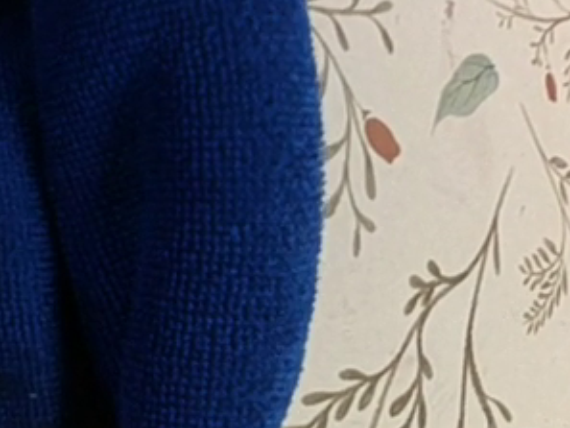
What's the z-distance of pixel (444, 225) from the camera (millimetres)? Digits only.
144
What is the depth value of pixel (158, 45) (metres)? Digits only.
0.076
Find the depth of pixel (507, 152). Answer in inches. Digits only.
6.3
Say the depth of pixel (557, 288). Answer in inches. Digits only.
6.5
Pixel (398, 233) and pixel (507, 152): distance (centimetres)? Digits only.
4.4
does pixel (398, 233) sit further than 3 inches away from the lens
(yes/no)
yes
